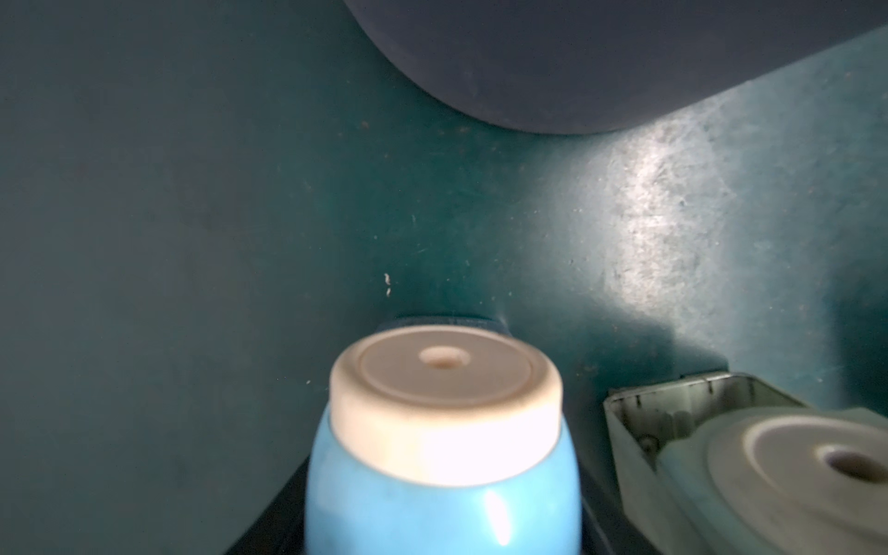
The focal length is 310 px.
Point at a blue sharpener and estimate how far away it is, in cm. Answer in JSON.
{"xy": [442, 480], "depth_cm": 5.4}
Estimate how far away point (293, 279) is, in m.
0.13
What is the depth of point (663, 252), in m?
0.12
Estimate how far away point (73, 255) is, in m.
0.14
